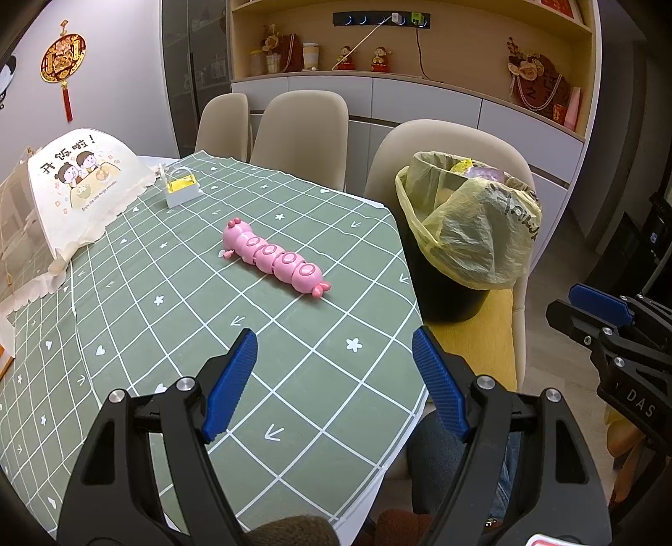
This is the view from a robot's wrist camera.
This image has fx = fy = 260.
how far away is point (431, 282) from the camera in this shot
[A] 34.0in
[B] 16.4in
[B] 16.4in
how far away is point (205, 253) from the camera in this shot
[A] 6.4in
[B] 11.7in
[B] 11.7in
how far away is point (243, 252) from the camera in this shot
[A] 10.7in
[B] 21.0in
[A] 10.7in
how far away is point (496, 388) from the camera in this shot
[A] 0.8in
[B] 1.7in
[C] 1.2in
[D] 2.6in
[D] 2.6in
